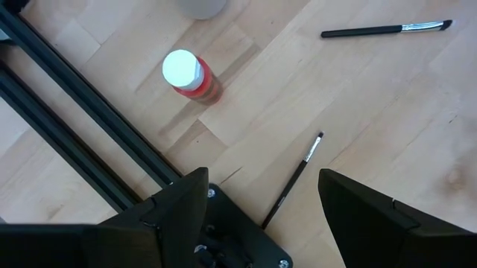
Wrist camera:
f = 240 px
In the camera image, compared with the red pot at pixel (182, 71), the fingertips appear lower.
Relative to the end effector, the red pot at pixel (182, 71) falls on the left.
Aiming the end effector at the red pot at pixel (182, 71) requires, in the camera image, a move up.
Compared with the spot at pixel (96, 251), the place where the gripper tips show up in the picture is higher.
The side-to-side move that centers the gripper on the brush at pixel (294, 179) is 49 millimeters to the right.
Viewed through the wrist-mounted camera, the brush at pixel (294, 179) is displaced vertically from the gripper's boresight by 80 millimeters down.
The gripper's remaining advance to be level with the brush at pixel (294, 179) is 139 millimeters.
